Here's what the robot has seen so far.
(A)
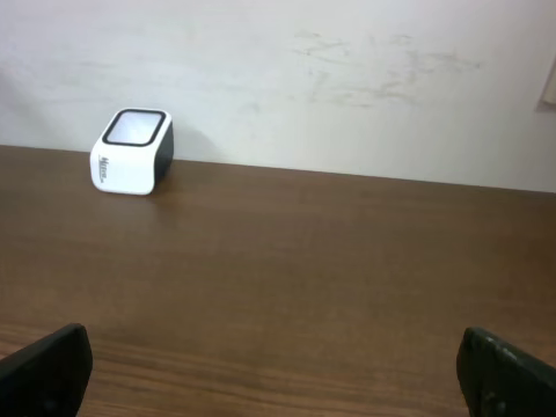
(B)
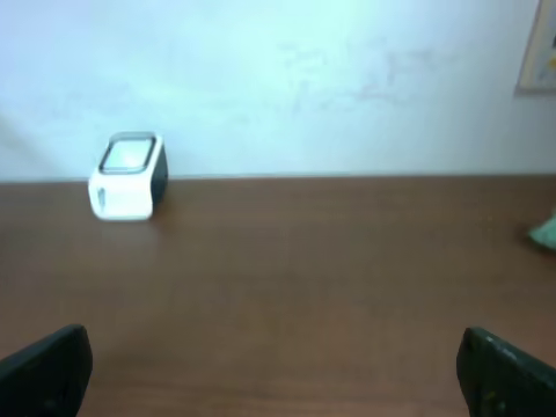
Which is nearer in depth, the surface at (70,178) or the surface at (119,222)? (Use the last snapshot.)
the surface at (119,222)
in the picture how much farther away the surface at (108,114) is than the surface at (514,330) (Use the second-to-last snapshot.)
approx. 27.8 centimeters
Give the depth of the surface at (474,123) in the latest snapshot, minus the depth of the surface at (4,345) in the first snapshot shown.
30.6 centimeters
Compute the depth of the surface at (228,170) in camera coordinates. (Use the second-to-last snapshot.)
approx. 61.7 centimeters
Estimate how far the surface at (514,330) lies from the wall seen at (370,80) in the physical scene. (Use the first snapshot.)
approx. 37.9 centimeters
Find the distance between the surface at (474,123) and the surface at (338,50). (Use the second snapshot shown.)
approx. 24.6 centimeters
